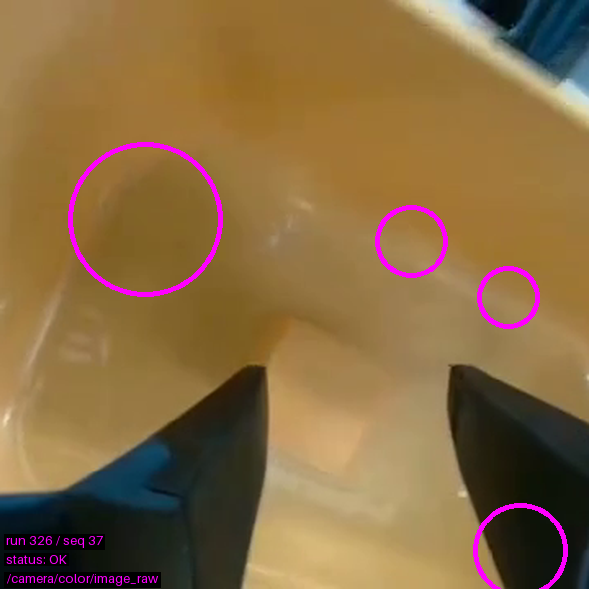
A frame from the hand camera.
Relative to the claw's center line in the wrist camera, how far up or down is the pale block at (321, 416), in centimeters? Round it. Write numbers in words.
down by three centimetres
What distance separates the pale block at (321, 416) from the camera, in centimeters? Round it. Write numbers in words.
sixteen centimetres
